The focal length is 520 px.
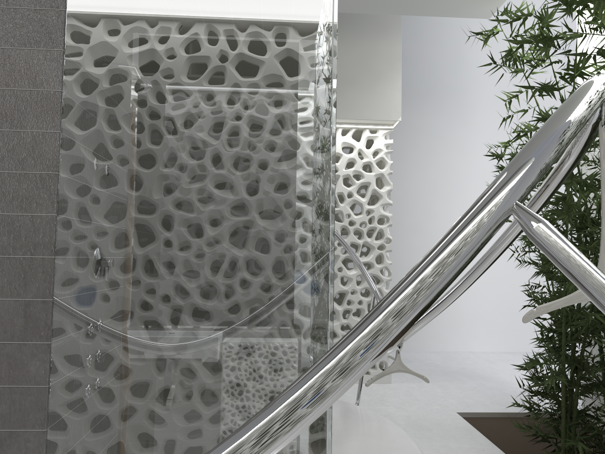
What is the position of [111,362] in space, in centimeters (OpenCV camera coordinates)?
(-60, 42, 164)

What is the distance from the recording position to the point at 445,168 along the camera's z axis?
29.0 ft

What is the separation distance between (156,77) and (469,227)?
1.25 m

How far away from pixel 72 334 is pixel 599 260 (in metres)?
1.56

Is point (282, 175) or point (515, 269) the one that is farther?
point (515, 269)

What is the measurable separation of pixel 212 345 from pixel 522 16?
130 inches

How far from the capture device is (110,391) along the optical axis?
1.64 meters

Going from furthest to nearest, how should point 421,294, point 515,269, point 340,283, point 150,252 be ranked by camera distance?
point 515,269, point 340,283, point 150,252, point 421,294

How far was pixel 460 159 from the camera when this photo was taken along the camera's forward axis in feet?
29.1

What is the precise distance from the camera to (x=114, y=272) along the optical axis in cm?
166

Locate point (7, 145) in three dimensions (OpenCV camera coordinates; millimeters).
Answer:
(-934, -260, 1662)

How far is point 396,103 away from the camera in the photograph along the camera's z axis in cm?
613

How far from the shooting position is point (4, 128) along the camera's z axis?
1.66 m

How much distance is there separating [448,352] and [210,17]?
7.82 meters

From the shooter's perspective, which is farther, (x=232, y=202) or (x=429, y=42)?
(x=429, y=42)

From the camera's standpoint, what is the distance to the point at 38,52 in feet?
5.52

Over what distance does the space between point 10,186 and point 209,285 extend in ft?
2.29

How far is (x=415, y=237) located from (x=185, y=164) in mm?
7423

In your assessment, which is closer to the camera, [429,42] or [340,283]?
[340,283]

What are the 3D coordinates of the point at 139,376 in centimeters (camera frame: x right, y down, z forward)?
(-51, 47, 164)

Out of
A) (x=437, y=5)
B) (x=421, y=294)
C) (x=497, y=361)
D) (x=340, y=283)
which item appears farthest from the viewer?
(x=497, y=361)

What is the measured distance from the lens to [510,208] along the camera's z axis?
848mm

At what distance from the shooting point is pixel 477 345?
8.70 metres
